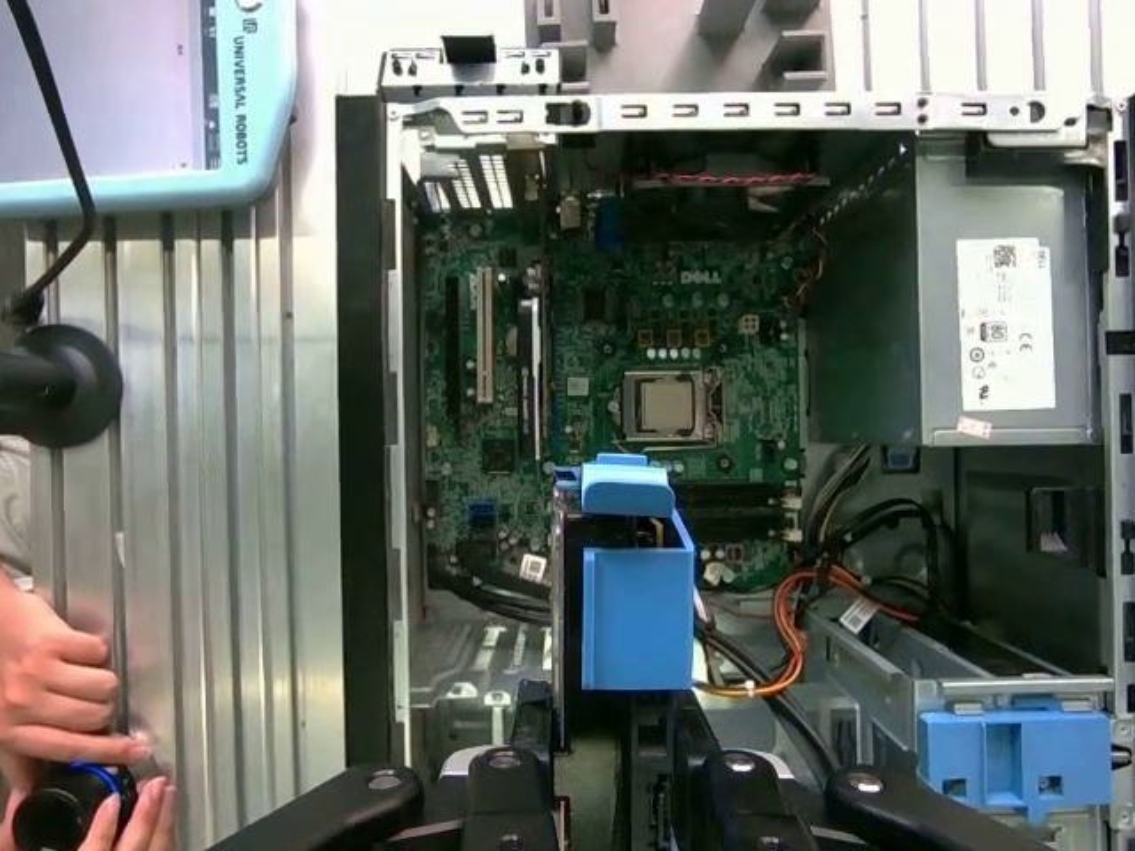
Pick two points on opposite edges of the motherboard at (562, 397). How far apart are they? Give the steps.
Physical size ≈ 24.4 cm
Opposite edges: (425, 399), (801, 396)
Apparent size = √((801 − 425)² + (399 − 396)²) = 376 px
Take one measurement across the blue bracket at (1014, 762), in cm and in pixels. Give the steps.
Physical size ≈ 4.3 cm
Opposite edges: (1013, 709), (1016, 810)
Apparent size = √((1016 − 1013)² + (810 − 709)²) = 101 px
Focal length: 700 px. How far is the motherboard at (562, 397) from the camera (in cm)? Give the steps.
Distance from the camera = focal length × physical size ÷ apparent size = 700 × 24.4 ÷ 376 = 45.4 cm
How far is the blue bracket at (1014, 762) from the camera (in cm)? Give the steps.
Distance from the camera = focal length × physical size ÷ apparent size = 700 × 4.3 ÷ 101 = 29.8 cm
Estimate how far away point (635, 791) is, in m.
0.126
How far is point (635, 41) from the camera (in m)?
0.467
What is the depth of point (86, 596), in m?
0.471
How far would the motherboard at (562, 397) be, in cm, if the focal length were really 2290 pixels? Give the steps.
Distance from the camera = focal length × physical size ÷ apparent size = 2290 × 24.4 ÷ 376 = 148.6 cm
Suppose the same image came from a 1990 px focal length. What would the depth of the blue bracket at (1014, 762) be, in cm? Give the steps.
Distance from the camera = focal length × physical size ÷ apparent size = 1990 × 4.3 ÷ 101 = 84.7 cm
